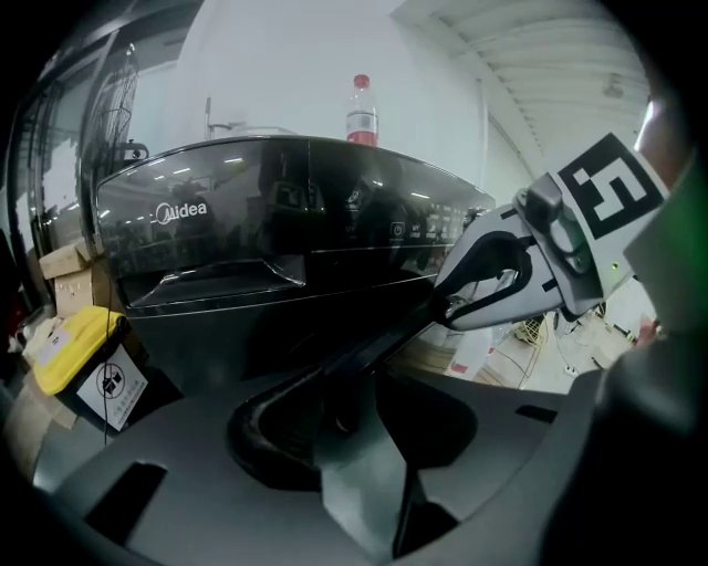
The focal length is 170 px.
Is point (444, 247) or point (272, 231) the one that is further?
point (444, 247)

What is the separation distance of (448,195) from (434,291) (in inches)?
5.06

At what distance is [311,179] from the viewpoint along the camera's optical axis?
117 millimetres

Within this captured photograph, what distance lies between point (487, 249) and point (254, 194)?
20.4 cm

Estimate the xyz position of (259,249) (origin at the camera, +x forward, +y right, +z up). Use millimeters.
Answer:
(121, -73, 28)

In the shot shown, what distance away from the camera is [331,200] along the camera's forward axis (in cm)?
13.4

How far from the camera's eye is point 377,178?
137mm

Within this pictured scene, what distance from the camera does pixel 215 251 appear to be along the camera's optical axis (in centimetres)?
10.8

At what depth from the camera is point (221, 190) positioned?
0.307ft

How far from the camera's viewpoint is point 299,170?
4.44 inches

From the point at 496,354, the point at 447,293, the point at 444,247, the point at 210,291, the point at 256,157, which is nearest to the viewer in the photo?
the point at 256,157

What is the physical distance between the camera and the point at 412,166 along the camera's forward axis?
14.5 cm

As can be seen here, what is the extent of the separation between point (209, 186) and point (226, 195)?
0.051ft

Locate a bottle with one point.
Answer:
(361, 108)

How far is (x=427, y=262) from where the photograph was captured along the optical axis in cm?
20.5

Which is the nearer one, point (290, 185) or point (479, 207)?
point (290, 185)

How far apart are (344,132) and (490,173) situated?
6.399 ft

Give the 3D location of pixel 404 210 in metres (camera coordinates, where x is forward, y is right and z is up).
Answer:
(0.161, 0.055, 0.077)
